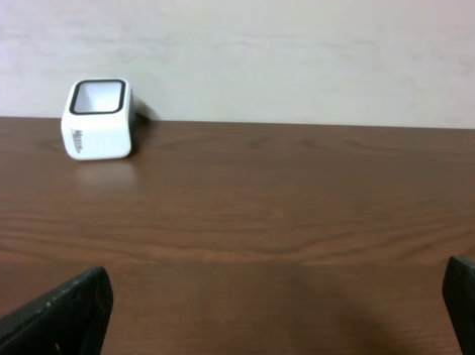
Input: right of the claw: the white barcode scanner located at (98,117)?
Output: no
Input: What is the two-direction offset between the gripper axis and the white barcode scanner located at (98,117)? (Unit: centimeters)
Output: Left by 24.2 centimeters, then down by 4.7 centimeters.
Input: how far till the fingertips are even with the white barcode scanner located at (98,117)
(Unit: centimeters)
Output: Roughly 36.8 centimeters.
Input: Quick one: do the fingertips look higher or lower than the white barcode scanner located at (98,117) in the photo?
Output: Lower.
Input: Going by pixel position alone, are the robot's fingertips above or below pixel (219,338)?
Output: Above.
